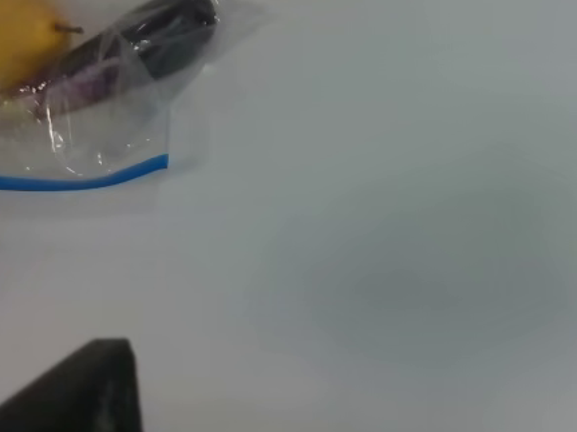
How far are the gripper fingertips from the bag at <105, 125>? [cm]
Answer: I estimate 44.8 centimeters.
